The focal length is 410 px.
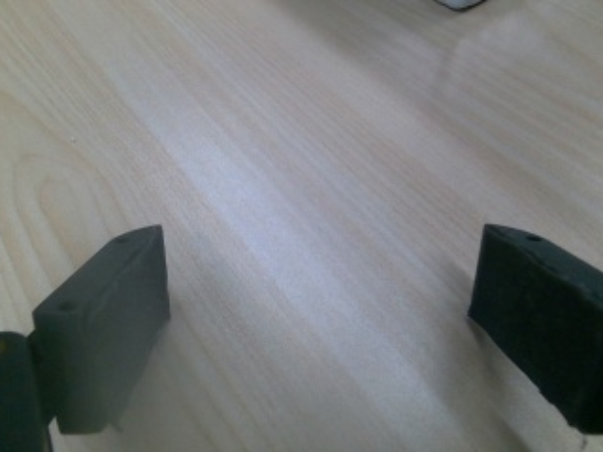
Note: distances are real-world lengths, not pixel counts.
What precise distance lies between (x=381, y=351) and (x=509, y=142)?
8.0 cm

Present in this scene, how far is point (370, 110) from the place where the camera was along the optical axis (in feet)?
0.447

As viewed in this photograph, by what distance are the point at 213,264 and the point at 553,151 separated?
0.109 metres

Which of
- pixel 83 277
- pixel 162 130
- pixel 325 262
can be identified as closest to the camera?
pixel 83 277

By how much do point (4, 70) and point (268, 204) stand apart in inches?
4.42

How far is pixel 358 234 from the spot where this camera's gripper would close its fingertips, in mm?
13

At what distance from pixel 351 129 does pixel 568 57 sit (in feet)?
0.287

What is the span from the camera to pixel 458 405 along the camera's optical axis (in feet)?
0.306

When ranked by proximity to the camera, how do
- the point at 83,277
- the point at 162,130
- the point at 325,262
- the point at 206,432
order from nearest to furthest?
1. the point at 83,277
2. the point at 206,432
3. the point at 325,262
4. the point at 162,130

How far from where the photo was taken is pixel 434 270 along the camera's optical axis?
0.358 feet

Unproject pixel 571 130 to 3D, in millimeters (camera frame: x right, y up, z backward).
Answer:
(86, 30, -134)

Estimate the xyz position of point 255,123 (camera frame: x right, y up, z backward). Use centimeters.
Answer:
(-1.5, 3.3, -13.3)

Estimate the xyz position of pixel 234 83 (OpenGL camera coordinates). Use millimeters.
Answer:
(-23, 49, -141)

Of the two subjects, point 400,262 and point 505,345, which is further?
point 400,262

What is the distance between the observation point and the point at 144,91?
0.453ft

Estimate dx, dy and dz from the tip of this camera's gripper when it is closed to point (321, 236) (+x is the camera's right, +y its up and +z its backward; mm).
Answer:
(1, 4, -1)

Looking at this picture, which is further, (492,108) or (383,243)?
(492,108)

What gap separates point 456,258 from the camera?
11.1 cm

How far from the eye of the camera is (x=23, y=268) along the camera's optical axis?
4.16 inches

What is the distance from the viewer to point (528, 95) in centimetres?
14.1

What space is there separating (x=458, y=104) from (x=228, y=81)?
7.8cm

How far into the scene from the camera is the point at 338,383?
0.311 ft

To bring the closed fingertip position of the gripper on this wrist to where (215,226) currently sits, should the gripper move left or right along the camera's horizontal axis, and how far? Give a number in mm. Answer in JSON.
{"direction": "left", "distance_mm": 28}

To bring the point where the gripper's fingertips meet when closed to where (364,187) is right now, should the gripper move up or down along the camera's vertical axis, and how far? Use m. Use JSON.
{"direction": "up", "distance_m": 0.018}

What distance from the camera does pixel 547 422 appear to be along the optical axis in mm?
92

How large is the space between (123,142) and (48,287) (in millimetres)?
50
